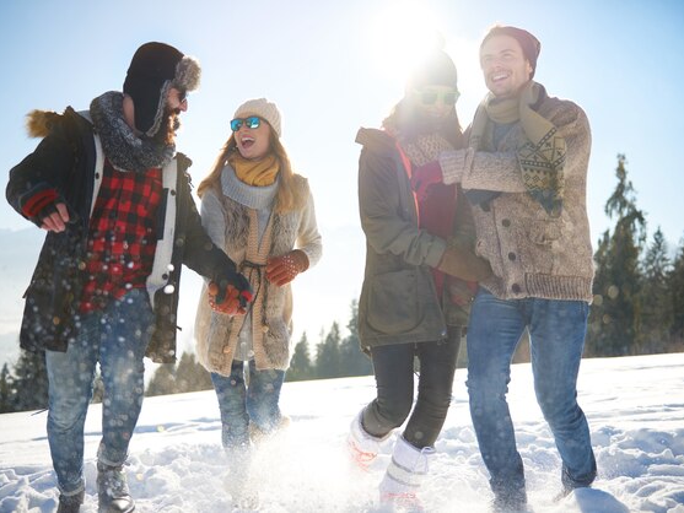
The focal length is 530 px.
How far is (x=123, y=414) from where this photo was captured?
9.55ft

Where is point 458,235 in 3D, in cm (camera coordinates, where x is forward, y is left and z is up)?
(313, -69, 13)

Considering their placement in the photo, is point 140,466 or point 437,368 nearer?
point 437,368

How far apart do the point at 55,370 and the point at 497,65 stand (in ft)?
9.54

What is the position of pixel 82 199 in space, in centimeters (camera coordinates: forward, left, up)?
(277, 137, 30)

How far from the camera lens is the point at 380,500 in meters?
3.03

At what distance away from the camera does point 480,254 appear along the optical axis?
2928mm

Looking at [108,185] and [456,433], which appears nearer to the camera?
[108,185]

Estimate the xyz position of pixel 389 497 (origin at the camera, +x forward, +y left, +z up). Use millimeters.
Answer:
(2962, -270, -1359)

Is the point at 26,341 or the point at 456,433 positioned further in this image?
the point at 456,433

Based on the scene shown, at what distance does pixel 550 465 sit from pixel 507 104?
2626mm

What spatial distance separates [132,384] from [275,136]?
6.26ft

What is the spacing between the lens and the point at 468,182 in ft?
9.21

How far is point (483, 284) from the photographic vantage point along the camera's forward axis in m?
2.94

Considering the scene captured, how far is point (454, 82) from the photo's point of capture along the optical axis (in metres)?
3.30

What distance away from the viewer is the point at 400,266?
306cm

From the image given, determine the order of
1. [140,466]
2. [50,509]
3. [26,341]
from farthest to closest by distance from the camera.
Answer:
[140,466], [50,509], [26,341]

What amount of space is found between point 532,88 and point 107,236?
8.11 ft

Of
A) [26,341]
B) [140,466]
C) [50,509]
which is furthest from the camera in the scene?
[140,466]

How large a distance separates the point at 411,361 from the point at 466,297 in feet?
1.62

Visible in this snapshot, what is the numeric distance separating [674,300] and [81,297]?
115ft

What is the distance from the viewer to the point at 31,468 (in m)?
4.14

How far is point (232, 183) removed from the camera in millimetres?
3581
